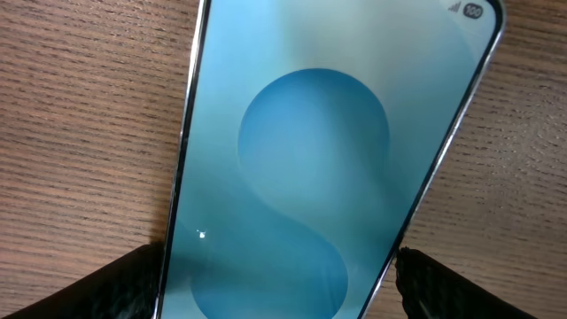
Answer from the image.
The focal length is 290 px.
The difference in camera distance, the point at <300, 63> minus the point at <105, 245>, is -2.4 cm.
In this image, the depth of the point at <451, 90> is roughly 7.8 cm.
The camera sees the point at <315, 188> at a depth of 8.5 cm.
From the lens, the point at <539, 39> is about 8.1 cm away.
